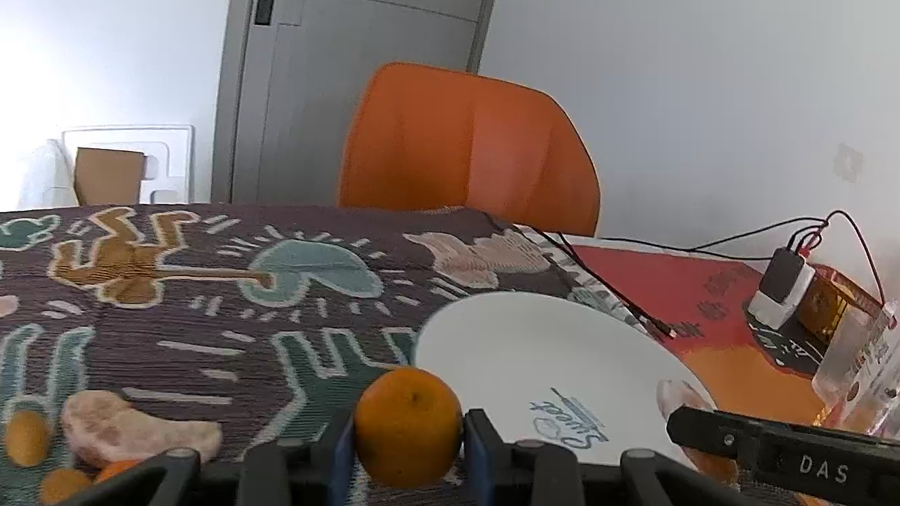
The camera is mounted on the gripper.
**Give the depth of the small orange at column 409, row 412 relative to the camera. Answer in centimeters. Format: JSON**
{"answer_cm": 12.8}

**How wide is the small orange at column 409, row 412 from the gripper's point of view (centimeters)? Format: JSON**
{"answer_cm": 2.8}

